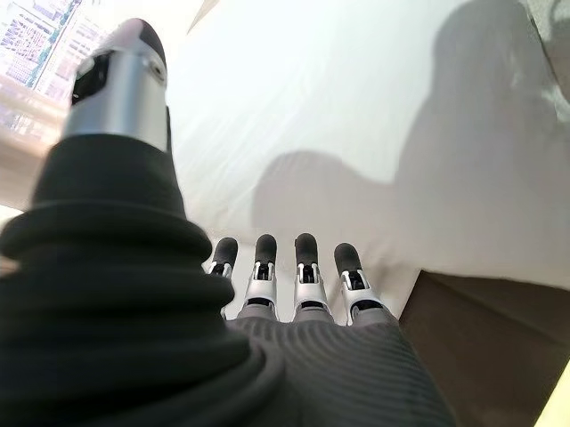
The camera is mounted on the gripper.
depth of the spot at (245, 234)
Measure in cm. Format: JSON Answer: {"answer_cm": 43.4}
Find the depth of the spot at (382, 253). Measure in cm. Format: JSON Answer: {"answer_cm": 34.4}
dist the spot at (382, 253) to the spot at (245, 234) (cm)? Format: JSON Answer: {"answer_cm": 19.7}
